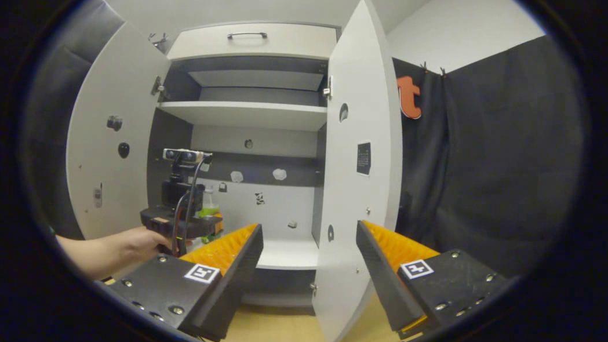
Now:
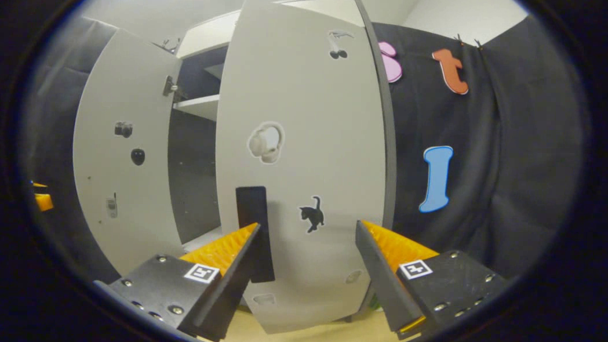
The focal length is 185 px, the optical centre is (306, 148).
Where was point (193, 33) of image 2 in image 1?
[186, 36]
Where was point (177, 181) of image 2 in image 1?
[153, 177]
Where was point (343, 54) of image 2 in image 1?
moved
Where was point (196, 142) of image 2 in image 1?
[171, 141]
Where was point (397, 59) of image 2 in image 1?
hidden
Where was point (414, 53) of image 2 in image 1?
hidden
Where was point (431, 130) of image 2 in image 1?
hidden
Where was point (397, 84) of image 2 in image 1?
hidden
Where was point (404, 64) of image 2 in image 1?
hidden
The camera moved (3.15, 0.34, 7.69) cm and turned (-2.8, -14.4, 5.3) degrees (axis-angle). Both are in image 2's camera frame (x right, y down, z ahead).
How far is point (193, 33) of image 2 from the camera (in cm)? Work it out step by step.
Match in image 1: (186, 36)
Lens distortion: too large to triangulate
Depth by eye ≈ 36.4 cm
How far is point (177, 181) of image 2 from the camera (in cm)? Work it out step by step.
Match in image 1: (153, 177)
Lens distortion: too large to triangulate
Depth by eye ≈ 38.5 cm
